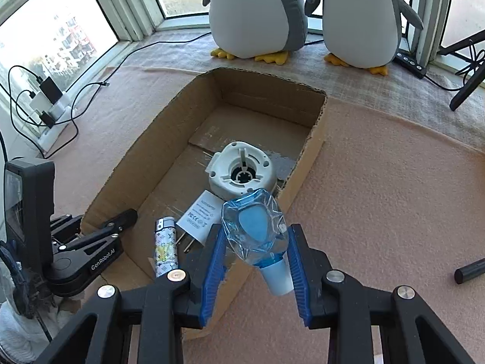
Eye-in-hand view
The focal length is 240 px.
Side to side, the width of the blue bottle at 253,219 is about 25 mm.
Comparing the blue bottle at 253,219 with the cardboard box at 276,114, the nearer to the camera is the blue bottle.
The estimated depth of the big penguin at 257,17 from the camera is 317 mm.
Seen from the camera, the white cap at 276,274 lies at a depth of 109 mm.
